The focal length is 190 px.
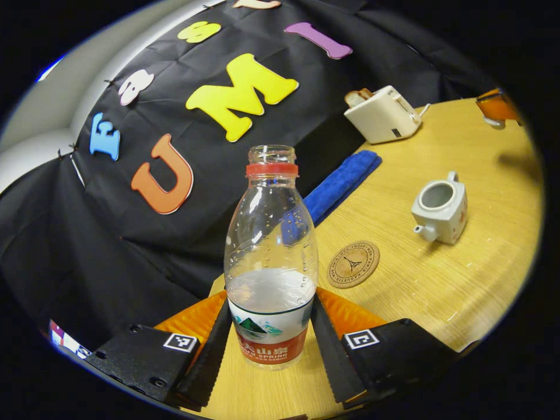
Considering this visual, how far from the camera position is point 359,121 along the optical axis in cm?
47.5

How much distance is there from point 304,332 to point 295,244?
7.9 centimetres

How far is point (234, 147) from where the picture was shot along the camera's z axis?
0.555 metres

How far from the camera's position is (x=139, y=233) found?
61.0cm

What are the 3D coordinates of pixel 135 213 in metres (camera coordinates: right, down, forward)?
(-0.601, 0.011, 0.606)

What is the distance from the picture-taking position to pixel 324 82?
495mm

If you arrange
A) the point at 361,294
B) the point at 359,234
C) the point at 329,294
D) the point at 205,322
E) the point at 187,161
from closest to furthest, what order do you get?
the point at 205,322
the point at 329,294
the point at 361,294
the point at 359,234
the point at 187,161

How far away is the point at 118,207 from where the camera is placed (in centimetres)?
59.0

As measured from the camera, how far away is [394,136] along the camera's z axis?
0.404m

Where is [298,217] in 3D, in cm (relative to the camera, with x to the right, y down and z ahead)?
(1.0, 0.5, 9.8)

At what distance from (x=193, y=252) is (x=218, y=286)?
19.4cm

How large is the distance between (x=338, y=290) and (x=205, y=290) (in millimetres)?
687

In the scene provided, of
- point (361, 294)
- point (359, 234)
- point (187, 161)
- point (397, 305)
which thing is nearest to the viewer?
point (397, 305)

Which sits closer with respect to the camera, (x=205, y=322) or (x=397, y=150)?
(x=205, y=322)

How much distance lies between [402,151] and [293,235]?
46.4 cm

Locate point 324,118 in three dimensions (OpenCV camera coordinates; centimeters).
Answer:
(14.9, -34.2, 53.3)

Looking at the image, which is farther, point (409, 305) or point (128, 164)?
point (128, 164)

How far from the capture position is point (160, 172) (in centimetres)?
58.4

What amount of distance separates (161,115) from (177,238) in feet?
1.825

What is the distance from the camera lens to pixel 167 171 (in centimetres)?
58.3

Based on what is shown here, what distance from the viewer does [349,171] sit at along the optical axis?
0.449 metres

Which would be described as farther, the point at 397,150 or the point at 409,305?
the point at 397,150

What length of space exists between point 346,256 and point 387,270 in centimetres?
8.0
